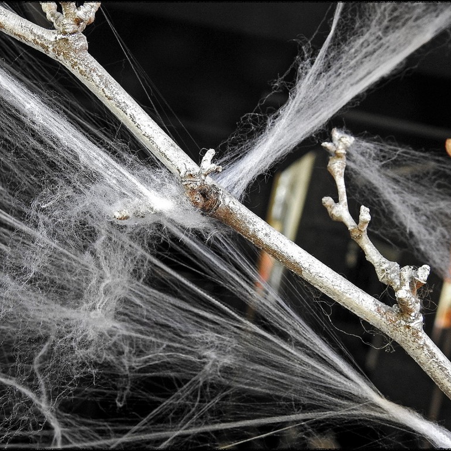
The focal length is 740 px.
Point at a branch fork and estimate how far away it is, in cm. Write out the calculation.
Pixel: (359, 235)
Opposite edges: (323, 143), (421, 327)
Size in pixels = √((421 - 323)² + (327 - 143)²) = 208 px
Real size ≈ 6.3 cm
Depth = focal length · real size / size in pixels = 740 · 6.3 / 208 = 22.4 cm
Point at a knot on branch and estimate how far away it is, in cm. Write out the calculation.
Pixel: (201, 185)
Opposite edges: (204, 212), (207, 151)
Size in pixels = √((207 - 204)² + (212 - 151)²) = 61 px
Real size ≈ 1.8 cm
Depth = focal length · real size / size in pixels = 740 · 1.8 / 61 = 21.8 cm
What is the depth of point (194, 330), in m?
0.28
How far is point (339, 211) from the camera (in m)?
0.23
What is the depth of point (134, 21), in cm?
33.6
